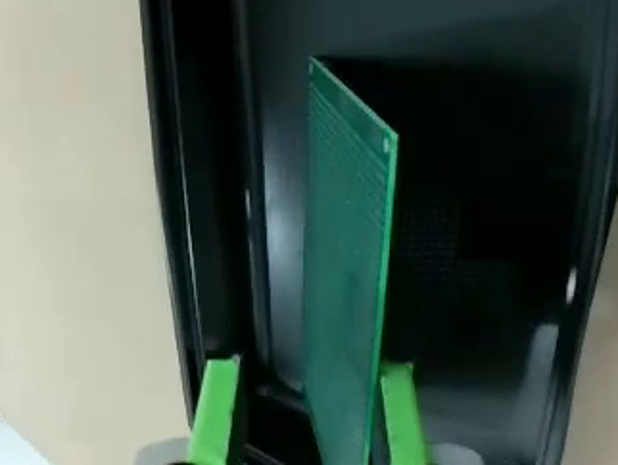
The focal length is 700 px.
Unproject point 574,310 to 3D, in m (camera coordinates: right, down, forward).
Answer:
(0.056, 0.017, 0.137)

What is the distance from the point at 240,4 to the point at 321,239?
0.254 feet

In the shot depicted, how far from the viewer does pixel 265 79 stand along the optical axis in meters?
0.212

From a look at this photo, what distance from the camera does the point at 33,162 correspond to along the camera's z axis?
13.23 inches

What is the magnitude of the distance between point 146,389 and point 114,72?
0.518 ft

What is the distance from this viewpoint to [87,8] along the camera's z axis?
265 millimetres

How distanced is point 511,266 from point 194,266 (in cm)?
10.2

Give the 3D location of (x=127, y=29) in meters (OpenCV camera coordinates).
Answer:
(-0.071, -0.079, 0.253)

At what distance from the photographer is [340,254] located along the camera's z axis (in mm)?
176

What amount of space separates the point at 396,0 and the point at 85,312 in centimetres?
24.8

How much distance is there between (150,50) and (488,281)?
11.7 cm

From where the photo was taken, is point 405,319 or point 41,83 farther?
point 41,83

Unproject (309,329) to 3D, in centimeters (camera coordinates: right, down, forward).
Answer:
(0.0, 3.1, 21.7)

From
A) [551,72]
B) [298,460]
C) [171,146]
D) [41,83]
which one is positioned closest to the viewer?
[551,72]

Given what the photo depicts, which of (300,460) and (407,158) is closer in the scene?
(407,158)

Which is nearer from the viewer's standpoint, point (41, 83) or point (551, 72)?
point (551, 72)

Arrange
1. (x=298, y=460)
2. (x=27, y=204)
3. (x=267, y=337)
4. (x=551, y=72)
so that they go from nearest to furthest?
(x=551, y=72) → (x=298, y=460) → (x=267, y=337) → (x=27, y=204)

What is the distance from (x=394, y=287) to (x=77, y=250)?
0.191 m

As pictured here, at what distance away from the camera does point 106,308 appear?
13.07 inches

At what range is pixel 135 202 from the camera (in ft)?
0.934

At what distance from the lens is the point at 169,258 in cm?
22.0

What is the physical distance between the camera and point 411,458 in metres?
0.113

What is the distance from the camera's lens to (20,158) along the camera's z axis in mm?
344
